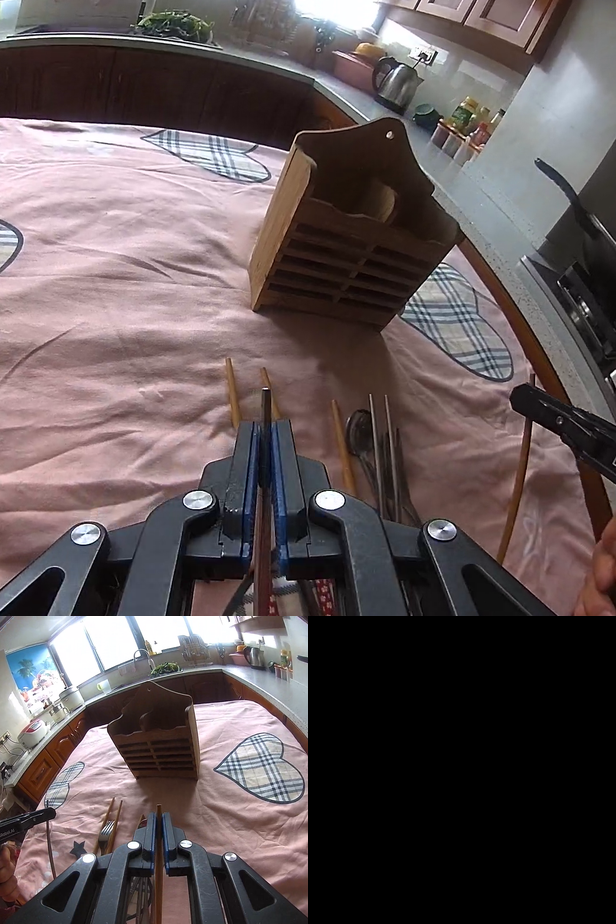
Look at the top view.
What's the depth to the metal spoon @ column 360, row 429?
A: 26.2 cm
B: 14.5 cm
-> A
Say which is nearer to the lens: pixel column 392, row 179 or the desk @ column 71, row 316.
A: pixel column 392, row 179
B: the desk @ column 71, row 316
-> B
what depth is pixel column 97, row 56 at
A: 84.1 cm
B: 179.2 cm
C: 122.8 cm
-> A
what depth is pixel column 186, row 537 at
A: 4.1 cm
B: 6.1 cm
-> B
